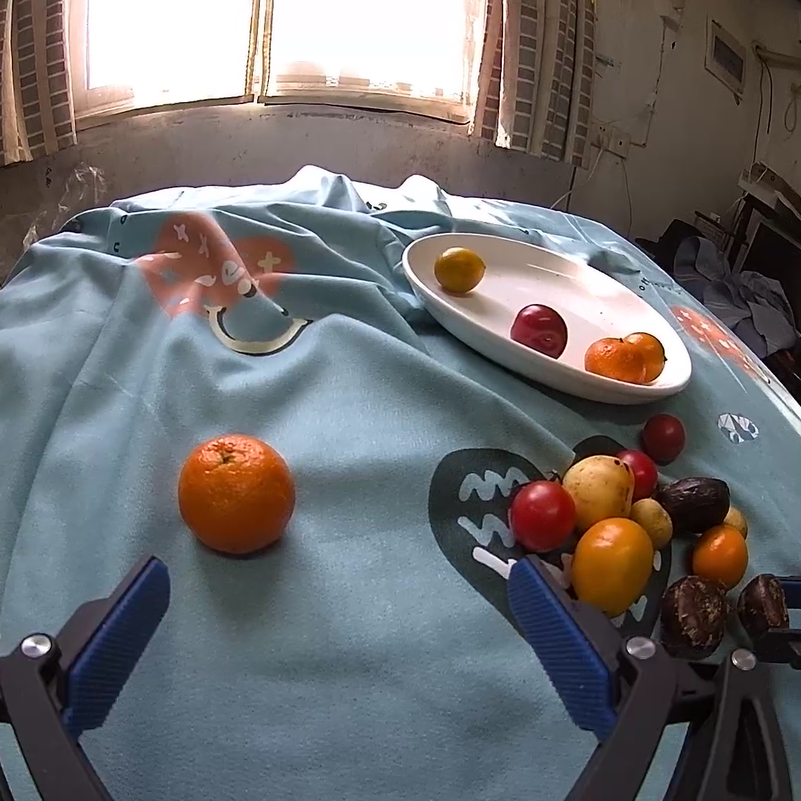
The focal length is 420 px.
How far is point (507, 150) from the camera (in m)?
0.906
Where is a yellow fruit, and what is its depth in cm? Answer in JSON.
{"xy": [599, 483], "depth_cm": 16.2}
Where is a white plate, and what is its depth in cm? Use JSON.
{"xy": [595, 306], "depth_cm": 35.3}
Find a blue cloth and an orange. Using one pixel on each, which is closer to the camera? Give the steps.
Blue cloth: pixel (335, 717), depth: about 11.8 cm
Orange: pixel (235, 489), depth: about 14.5 cm
Depths: 11.8 < 14.5
Answer: blue cloth
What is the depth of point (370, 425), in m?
0.212
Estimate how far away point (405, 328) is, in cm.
26.2
